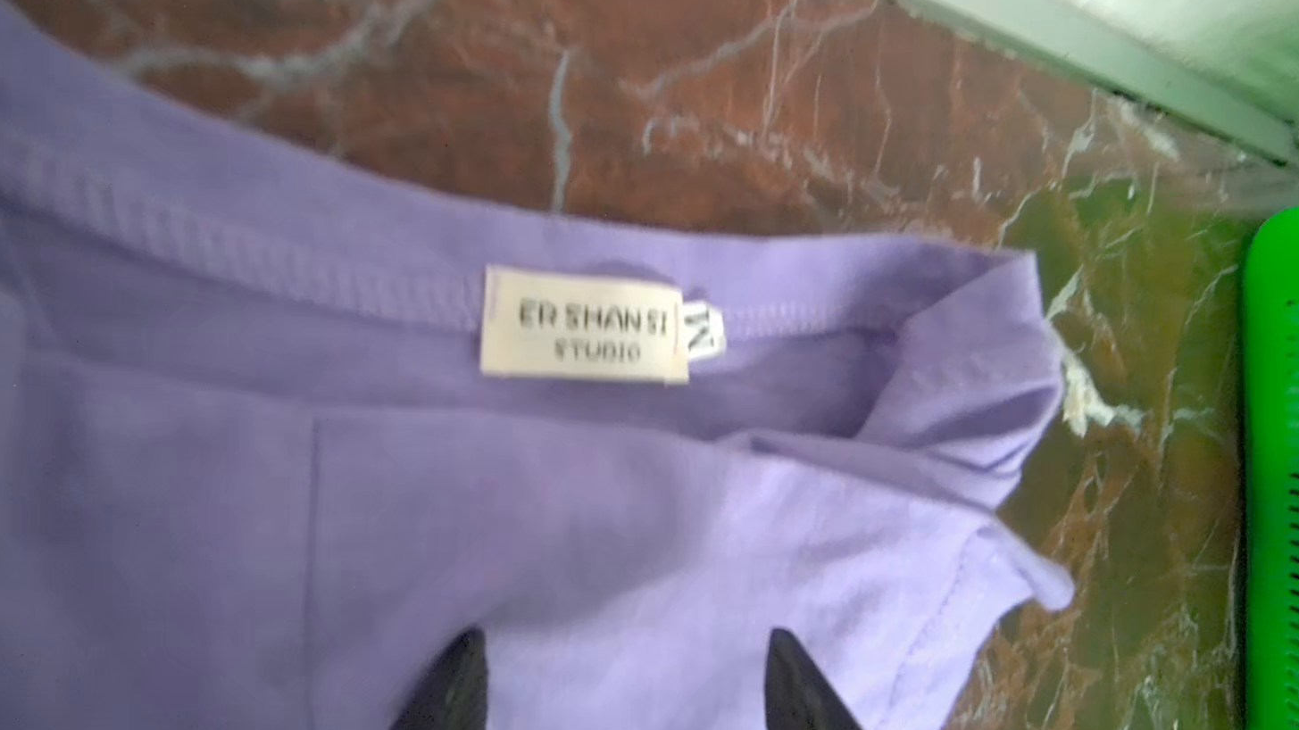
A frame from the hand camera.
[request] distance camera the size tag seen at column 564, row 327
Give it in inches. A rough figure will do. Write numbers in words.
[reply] Four inches.
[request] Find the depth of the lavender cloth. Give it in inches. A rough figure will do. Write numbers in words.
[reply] Three inches.
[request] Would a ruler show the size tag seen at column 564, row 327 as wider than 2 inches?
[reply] No.
